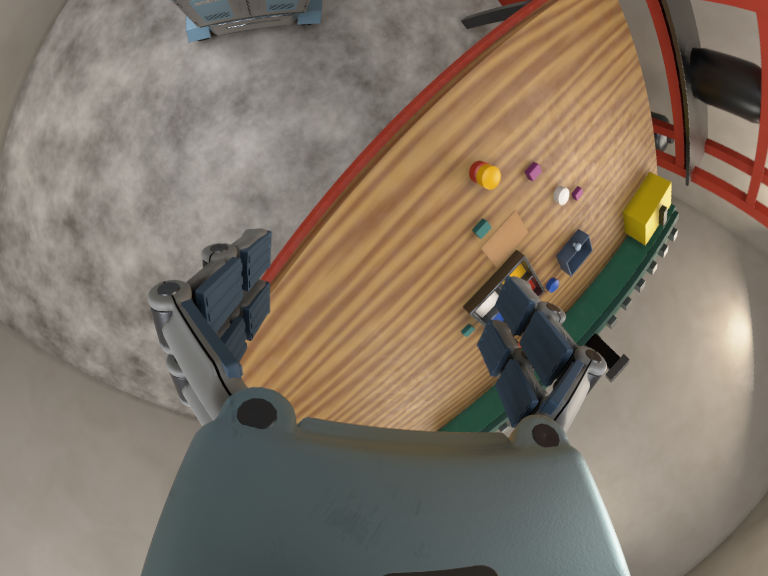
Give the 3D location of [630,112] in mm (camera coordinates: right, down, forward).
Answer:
(920, -655, 666)

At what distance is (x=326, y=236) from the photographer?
0.593 m

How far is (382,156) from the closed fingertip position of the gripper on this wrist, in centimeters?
47.5

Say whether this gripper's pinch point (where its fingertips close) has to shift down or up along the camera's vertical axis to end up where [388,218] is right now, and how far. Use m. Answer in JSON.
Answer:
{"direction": "up", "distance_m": 0.154}

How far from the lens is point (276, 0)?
52.2 cm

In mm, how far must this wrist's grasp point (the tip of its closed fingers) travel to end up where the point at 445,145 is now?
533

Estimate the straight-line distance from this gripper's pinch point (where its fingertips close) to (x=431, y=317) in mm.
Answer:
716

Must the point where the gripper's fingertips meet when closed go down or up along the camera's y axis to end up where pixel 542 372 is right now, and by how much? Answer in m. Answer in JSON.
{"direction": "down", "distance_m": 0.031}

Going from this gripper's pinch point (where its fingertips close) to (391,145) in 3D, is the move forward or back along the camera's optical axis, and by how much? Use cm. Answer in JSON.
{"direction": "forward", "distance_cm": 39.2}

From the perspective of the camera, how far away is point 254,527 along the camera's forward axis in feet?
0.091

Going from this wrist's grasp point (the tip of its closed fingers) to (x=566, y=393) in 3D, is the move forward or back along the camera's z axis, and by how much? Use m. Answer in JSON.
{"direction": "back", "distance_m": 0.079}

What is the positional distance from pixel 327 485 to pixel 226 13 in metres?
1.122

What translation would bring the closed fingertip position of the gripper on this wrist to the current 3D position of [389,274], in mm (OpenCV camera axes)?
(13, -36, 556)

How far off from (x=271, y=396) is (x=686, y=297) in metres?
3.423

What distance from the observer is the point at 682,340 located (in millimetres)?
1656

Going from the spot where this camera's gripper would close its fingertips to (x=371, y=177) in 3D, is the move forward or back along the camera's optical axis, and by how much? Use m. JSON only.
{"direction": "forward", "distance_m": 0.405}

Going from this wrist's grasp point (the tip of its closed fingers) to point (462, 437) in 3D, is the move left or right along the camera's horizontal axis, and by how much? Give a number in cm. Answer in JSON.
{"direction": "right", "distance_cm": 1.6}

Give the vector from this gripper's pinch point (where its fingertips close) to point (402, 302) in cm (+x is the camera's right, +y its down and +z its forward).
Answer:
(4.8, 3.5, 62.3)

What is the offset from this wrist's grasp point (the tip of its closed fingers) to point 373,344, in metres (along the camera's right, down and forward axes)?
(-0.031, 0.159, 0.675)

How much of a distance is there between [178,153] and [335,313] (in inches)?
42.63
